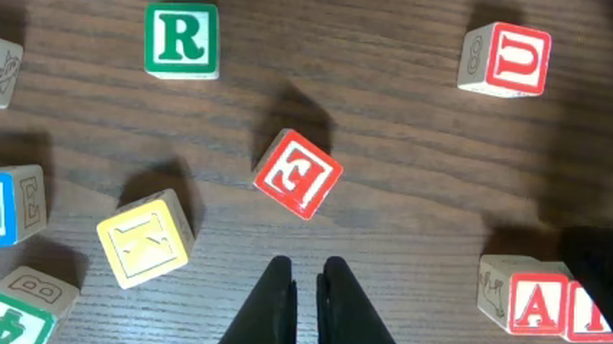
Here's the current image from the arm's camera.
If the red-faced block at (297, 173) were moved to the other side of the yellow block at (144, 235), which way would it travel in the picture, left or right? -> left
To grab the yellow block at (144, 235) from the side while staying clear of the red-faced block at (297, 173), approach from its left or right side, camera's view? -> left
